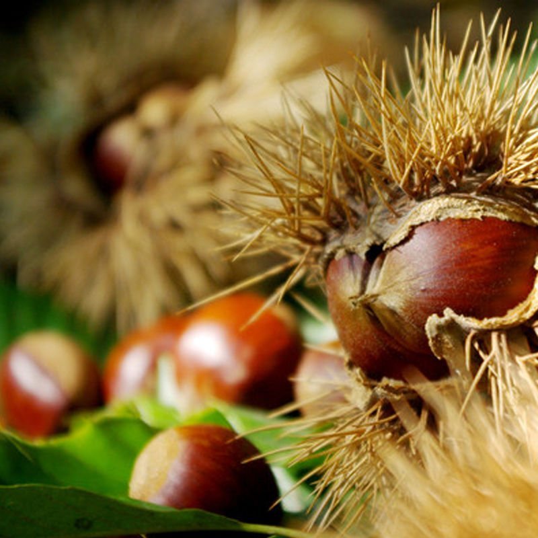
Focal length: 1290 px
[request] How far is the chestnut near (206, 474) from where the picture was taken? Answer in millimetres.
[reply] 219 mm.
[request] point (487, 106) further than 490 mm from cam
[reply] No.
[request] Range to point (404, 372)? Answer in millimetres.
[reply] 210 mm.
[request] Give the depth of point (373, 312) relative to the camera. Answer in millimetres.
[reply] 207 mm.
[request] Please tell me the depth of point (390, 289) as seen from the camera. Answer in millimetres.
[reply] 205 mm.
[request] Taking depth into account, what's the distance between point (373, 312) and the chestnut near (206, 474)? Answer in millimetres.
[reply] 41 mm.
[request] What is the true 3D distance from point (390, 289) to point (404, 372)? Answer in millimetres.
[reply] 15 mm.
